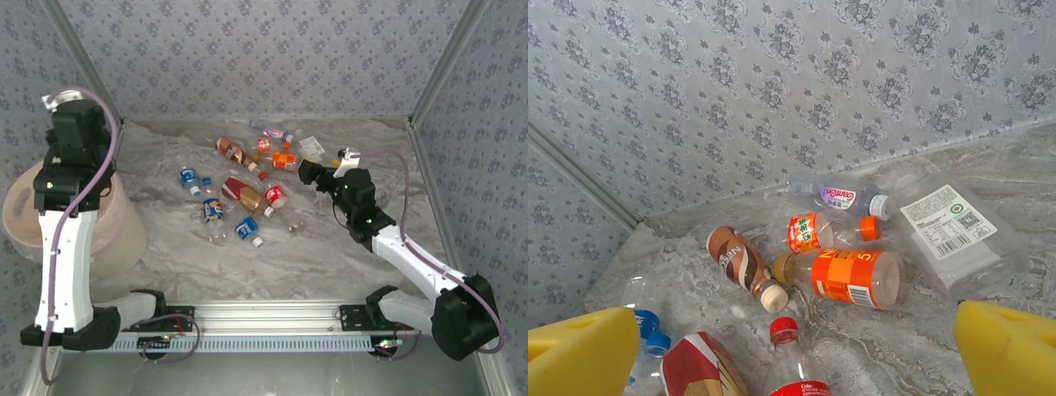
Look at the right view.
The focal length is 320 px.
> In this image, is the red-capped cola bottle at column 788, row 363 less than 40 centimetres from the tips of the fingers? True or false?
True
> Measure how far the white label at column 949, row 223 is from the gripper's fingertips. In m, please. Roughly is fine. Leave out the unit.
0.28
